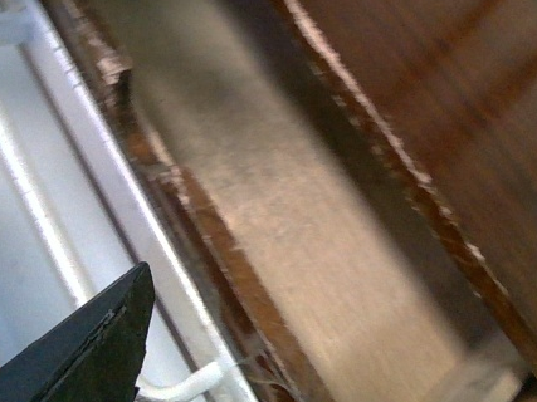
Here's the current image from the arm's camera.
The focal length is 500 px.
the open drawer at (273, 222) lateral side vs the fingertips = Left
the handle at (22, 185) left/right of gripper = Left
TCP approach distance the open drawer at (273, 222) = 13.3 cm
